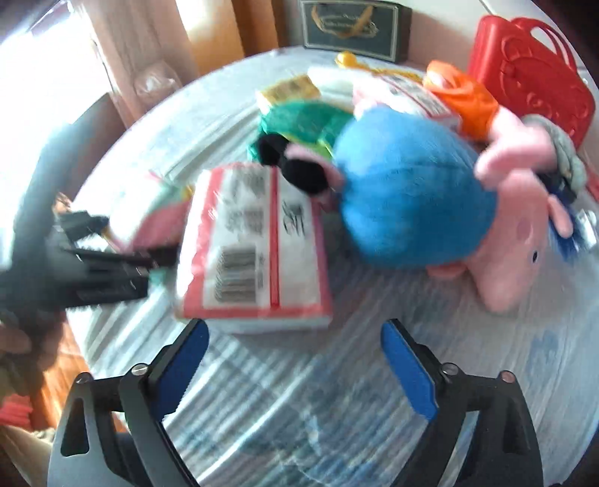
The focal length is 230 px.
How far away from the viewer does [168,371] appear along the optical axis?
0.224ft

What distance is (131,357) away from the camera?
0.482 feet

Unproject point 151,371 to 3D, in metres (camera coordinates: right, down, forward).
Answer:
(-0.053, 0.042, 0.065)

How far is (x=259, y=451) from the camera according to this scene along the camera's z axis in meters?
0.112

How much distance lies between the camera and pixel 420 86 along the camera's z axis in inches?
7.58

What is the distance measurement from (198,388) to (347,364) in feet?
0.345

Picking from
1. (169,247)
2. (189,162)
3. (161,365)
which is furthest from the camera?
(189,162)

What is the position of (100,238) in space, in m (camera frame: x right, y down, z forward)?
(-0.247, -0.022, 0.216)

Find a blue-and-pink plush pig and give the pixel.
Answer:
(411, 209)

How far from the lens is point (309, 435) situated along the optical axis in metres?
0.116

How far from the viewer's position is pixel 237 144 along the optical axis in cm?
24.9

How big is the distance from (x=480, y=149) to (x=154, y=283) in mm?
406

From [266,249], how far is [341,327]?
0.073 metres

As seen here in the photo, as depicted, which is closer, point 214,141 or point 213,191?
point 213,191

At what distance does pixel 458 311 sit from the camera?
0.139 metres

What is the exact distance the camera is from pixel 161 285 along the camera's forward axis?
173mm

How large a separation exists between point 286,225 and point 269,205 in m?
0.018

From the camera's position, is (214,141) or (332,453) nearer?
(332,453)
